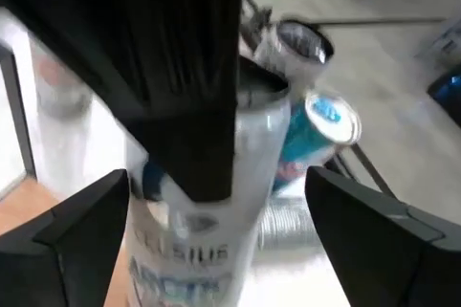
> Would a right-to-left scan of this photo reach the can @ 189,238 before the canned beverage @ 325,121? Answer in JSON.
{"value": "no"}
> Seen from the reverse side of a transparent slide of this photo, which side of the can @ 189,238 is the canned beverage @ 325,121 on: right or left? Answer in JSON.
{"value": "left"}
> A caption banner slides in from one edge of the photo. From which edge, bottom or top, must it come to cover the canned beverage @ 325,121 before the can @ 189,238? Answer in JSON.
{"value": "top"}
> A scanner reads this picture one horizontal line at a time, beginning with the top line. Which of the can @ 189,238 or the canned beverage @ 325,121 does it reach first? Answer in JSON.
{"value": "the canned beverage"}
